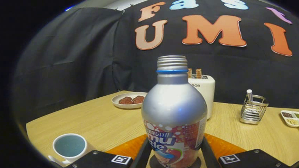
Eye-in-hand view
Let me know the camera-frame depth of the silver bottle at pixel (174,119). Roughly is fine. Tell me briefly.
Close to 86 mm.
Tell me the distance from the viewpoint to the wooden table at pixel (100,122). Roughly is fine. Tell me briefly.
Its depth is about 362 mm.
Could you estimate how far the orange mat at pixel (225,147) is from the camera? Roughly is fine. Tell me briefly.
It's roughly 78 mm from the lens.
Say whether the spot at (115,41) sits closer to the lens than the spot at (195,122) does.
No
